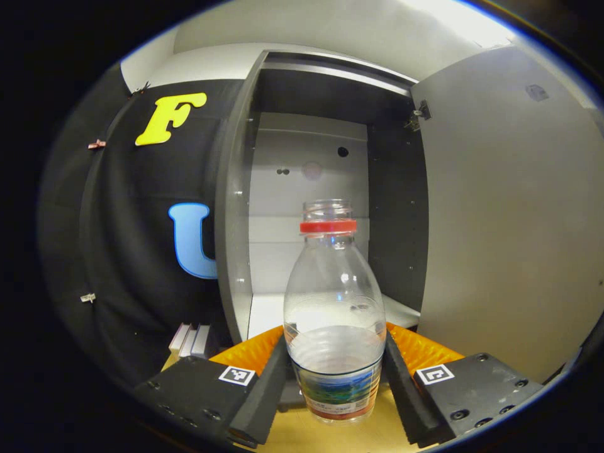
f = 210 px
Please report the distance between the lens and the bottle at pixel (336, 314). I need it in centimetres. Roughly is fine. 9 centimetres
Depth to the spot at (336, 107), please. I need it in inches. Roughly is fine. 19 inches
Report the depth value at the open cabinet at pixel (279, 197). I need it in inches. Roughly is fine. 22 inches
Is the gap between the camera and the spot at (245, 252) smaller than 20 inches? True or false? True
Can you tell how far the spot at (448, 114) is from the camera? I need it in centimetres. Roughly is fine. 24 centimetres
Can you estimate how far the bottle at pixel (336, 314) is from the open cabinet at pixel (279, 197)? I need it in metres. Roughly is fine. 0.49 metres
